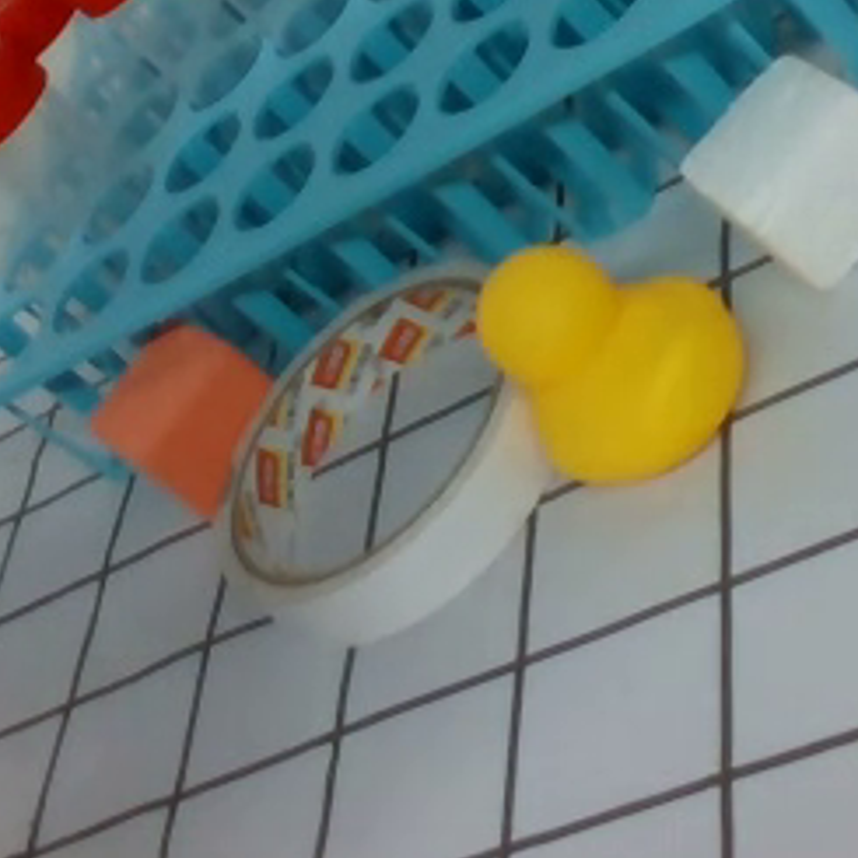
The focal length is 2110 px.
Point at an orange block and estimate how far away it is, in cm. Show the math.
Position in the image: (180, 418)
Endpoints: (147, 474), (240, 351)
Apparent size = sqrt((240 - 147)^2 + (474 - 351)^2) = 154 px
True size: about 3.4 cm
Distance = focal length * true size / apparent size = 2110 * 3.4 / 154 = 46.6 cm
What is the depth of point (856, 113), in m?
0.39
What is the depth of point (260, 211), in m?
0.49
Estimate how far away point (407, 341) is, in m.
0.47
